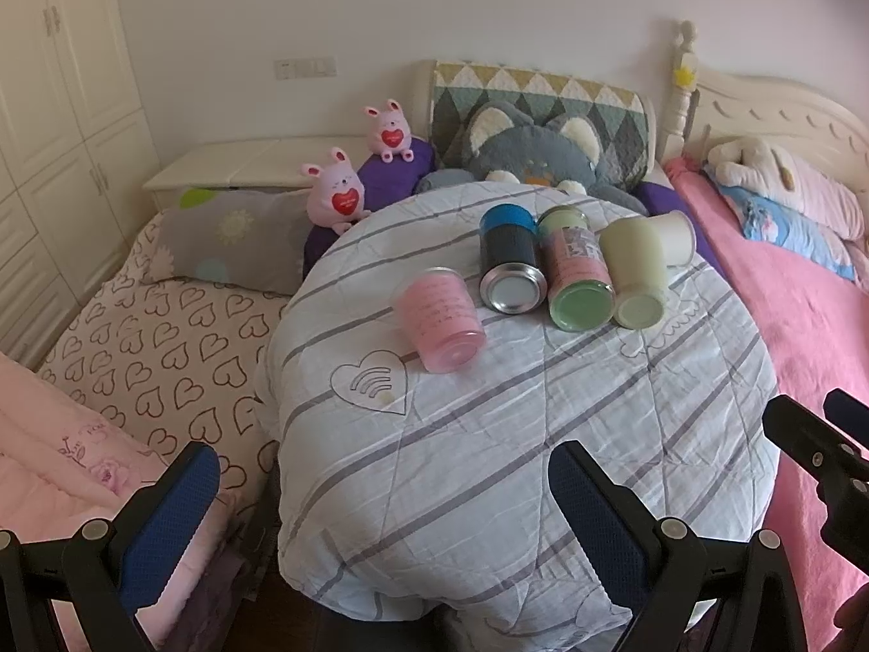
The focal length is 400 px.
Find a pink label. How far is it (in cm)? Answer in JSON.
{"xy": [574, 256], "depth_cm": 33.5}
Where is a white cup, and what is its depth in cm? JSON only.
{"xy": [674, 227], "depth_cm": 37.0}
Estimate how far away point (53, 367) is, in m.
0.937
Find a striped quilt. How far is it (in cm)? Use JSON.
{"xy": [416, 501], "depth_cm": 25.6}
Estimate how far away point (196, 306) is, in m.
1.062
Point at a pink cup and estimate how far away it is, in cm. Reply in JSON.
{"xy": [434, 309], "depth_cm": 31.0}
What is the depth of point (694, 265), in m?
0.412
